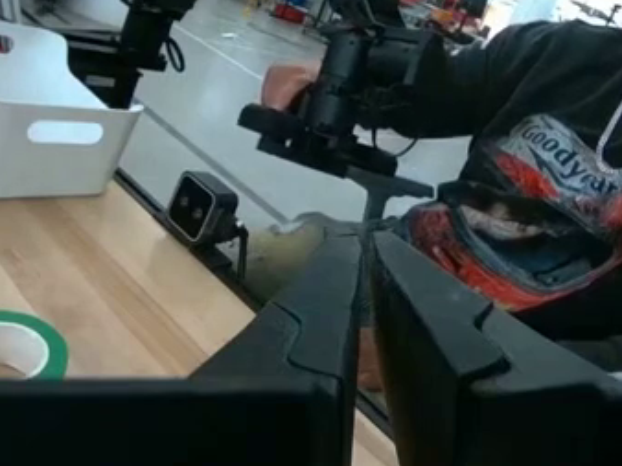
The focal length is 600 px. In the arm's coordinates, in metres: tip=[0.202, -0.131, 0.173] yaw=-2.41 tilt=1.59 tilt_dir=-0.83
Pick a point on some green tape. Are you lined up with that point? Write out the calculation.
Green tape: at (4, 337)
Going straight down, the gripper lands: below the image
Gap right in the image ≈ -0.102 m
Gap up in the image ≈ 0.155 m
Image right, in the arm's axes = (cos(yaw), sin(yaw)) = (cos(-2.41), sin(-2.41)) = (-0.744, -0.668)
Image up, in the arm's axes = (-sin(yaw), cos(yaw)) = (0.668, -0.744)
Move = gap right × image right + gap up × image up = -0.102 × (-0.744, -0.668) + 0.155 × (0.668, -0.744) = (0.179, -0.047) m
New position = tip + move = (0.202, -0.131) + (0.179, -0.047) = (0.381, -0.178) m
Length of the move = √(0.179² + (-0.047)²) = 0.185 m
Lined up (within 0.02 m)? 0.185 ≥ 0.02, so no
